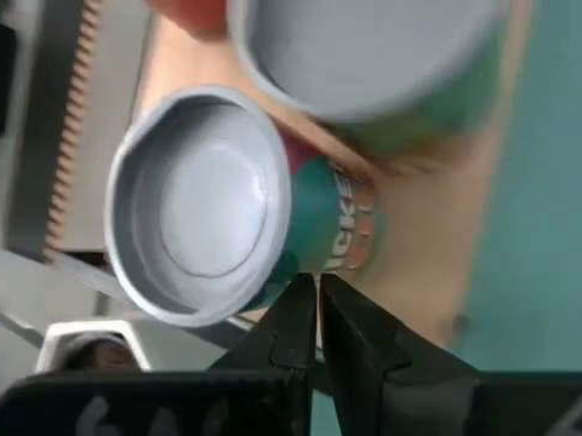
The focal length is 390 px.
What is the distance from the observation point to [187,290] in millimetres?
131

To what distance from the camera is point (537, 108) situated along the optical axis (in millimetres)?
269

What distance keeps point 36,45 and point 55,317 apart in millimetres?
1393

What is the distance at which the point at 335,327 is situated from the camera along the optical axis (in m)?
0.084

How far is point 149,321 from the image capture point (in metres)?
0.250

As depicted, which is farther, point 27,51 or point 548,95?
point 27,51

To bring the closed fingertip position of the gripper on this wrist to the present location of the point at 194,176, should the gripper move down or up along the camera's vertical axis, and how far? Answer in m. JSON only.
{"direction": "up", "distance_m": 0.035}

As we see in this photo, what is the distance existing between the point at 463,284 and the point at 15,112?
8.036ft

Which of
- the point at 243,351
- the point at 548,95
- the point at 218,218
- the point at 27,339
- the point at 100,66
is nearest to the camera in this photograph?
the point at 243,351

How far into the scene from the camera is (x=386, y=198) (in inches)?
12.22

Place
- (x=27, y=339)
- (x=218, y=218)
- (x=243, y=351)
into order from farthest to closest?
(x=27, y=339)
(x=218, y=218)
(x=243, y=351)

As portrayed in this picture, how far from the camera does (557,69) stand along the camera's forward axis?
265mm

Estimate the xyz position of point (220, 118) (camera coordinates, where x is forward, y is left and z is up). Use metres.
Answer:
(0.135, 0.025, 0.035)

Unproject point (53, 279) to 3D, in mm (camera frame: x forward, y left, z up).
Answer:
(1816, 1123, -290)

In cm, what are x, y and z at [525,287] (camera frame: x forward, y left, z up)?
(26.5, -15.7, -4.7)

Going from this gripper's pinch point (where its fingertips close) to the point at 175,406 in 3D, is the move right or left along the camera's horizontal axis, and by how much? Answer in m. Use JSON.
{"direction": "left", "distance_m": 0.018}

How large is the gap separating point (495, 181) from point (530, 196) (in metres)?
0.024

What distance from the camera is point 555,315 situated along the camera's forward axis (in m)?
0.257

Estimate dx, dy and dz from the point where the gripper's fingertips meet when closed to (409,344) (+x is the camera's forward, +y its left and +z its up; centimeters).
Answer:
(-4.3, -1.3, -0.1)

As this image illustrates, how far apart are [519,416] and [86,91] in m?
2.080

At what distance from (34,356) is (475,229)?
7.238 feet

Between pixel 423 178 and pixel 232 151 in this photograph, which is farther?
pixel 423 178

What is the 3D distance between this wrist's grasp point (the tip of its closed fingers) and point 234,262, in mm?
30

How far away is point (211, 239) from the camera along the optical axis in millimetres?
130

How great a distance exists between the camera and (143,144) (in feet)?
0.463

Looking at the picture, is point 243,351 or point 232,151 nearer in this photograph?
point 243,351

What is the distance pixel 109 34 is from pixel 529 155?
192.9 cm
